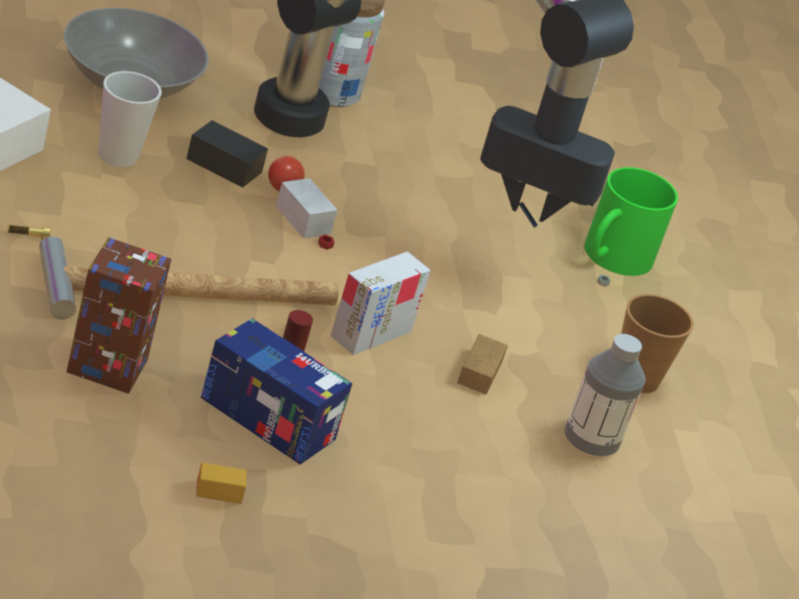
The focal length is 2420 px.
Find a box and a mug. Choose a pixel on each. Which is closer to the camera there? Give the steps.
Box: at (275, 390), depth ~ 240.7 cm
Mug: at (630, 221), depth ~ 280.8 cm
Compare the depths: 240.7 < 280.8
Closer to the camera: box
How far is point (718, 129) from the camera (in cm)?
318.8
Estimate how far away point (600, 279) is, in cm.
282.0
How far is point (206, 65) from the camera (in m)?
2.90
